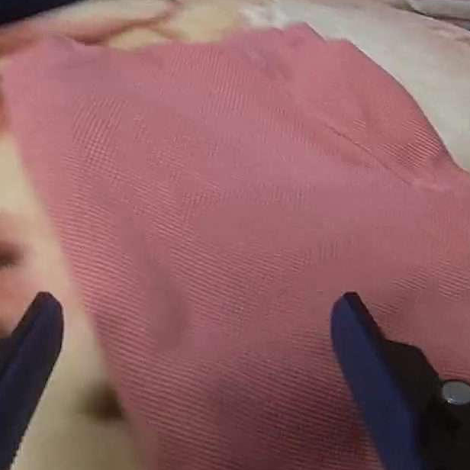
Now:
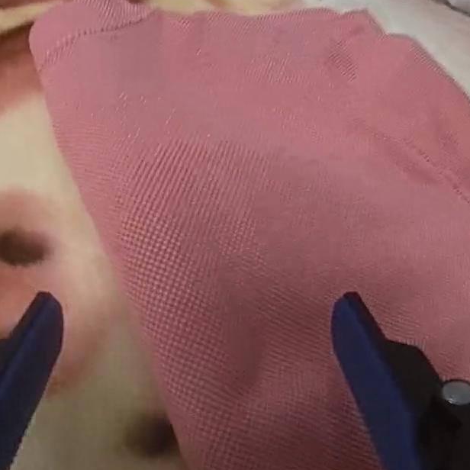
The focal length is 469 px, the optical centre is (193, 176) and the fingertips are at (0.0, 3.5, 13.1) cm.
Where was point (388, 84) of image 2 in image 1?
[329, 86]
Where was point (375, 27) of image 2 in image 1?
[315, 37]
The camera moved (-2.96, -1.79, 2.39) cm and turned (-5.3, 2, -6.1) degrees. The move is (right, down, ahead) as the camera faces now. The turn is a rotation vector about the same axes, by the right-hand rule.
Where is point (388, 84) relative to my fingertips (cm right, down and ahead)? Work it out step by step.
Same point in image 1: (329, 86)
Lens distortion: too large to triangulate
Depth ≈ 22.0 cm
Right of the camera ≈ 9.9 cm
Down from the camera ≈ -4.7 cm
From the fingertips = (right, down, depth) − fingertips = (9.9, -4.7, 22.0) − (0.0, 3.5, 13.1) = (9.9, -8.2, 8.9) cm
Would the fingertips close on that exact spot? no
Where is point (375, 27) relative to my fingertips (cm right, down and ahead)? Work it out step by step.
Same point in image 1: (315, 37)
Lens distortion: too large to triangulate
Depth ≈ 25.6 cm
Right of the camera ≈ 10.8 cm
Down from the camera ≈ -8.9 cm
From the fingertips = (right, down, depth) − fingertips = (10.8, -8.9, 25.6) − (0.0, 3.5, 13.1) = (10.8, -12.4, 12.5) cm
Would the fingertips close on that exact spot? no
